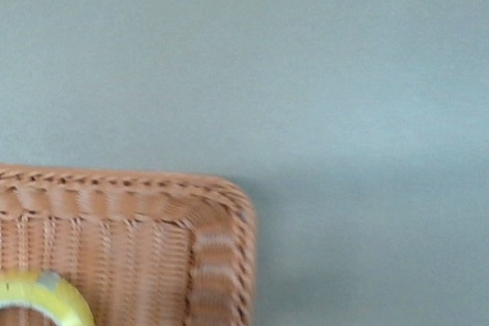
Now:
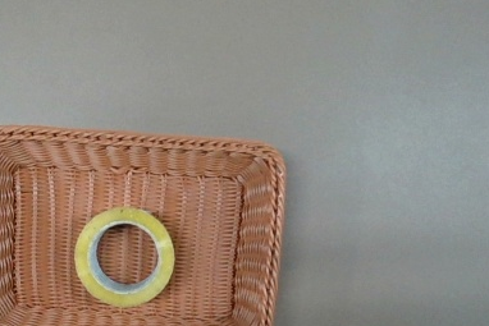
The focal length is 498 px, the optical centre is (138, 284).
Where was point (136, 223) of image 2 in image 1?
[30, 303]
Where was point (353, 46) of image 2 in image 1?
[346, 24]
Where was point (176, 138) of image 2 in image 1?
[86, 174]
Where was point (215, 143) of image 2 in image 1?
[147, 181]
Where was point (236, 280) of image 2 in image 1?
out of view
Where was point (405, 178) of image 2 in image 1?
[415, 213]
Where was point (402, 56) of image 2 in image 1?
[414, 40]
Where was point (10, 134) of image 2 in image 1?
out of view
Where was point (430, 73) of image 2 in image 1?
[452, 64]
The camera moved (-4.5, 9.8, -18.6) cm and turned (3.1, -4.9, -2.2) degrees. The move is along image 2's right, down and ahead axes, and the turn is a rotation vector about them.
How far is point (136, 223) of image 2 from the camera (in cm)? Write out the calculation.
In image 1: (30, 303)
Lens distortion: small
Corrected for the turn = (30, 303) rotated by (-3.1, 4.9, 2.2) degrees = (72, 326)
Parallax in y = 326 - 223 = 103 px
Pixels from centre = 326 - 284 = 42 px
Depth = (focal length × move down - pixels from centre × move ahead) / parallax = (498 × 9.8 - 42 × (-18.6)) / 103 = (4880.4 - (-781.2)) / 103 = 5661.6 / 103 = 55.0 cm
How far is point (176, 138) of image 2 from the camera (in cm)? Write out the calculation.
In image 1: (86, 174)
Lens distortion: small
Corrected for the turn = (86, 174) rotated by (-3.1, 4.9, 2.2) degrees = (133, 201)
Parallax in y = 201 - 138 = 63 px
Pixels from centre = 201 - 284 = -83 px
Depth = (focal length × move down - pixels from centre × move ahead) / parallax = (498 × 9.8 - (-83) × (-18.6)) / 63 = (4880.4 - 1543.8) / 63 = 3336.6 / 63 = 53.0 cm
